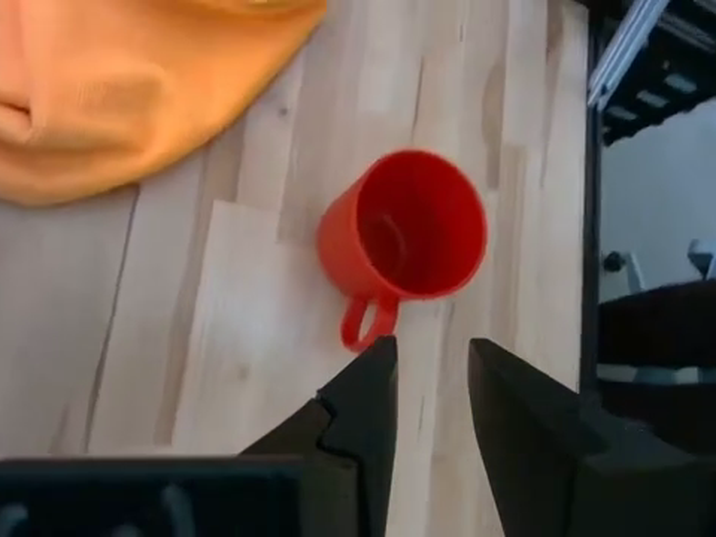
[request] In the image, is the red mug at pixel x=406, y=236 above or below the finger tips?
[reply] Above.
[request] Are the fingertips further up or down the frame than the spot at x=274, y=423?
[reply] Up.
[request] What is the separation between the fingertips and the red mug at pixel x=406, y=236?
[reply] Approx. 25.8 cm.
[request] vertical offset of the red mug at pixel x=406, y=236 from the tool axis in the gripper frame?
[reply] Down 4.2 cm.
